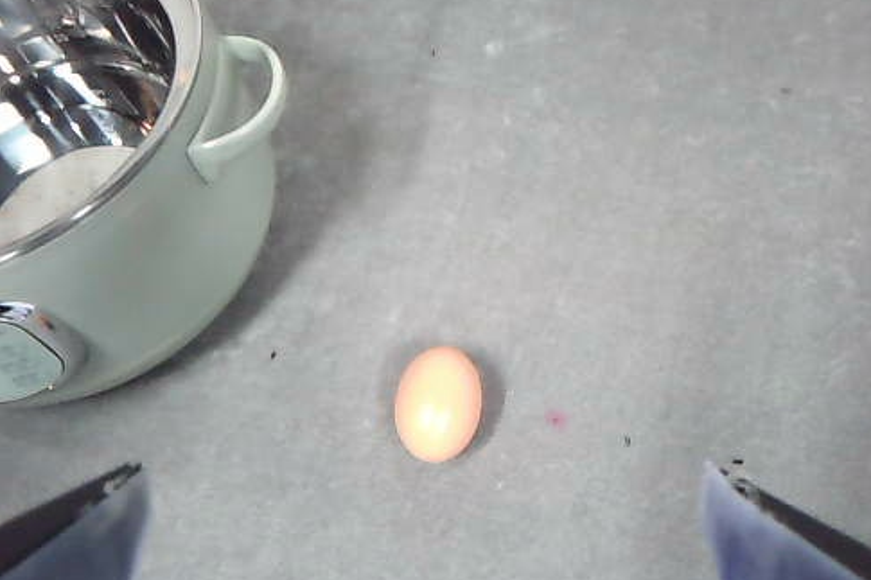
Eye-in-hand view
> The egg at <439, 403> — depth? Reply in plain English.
As far as I can tell, the egg at <439, 403> is 385 mm from the camera.
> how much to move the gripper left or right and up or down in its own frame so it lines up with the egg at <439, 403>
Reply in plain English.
Aligning the claw with the egg at <439, 403> in the end effector's frame takes 2 mm to the left and 100 mm down.
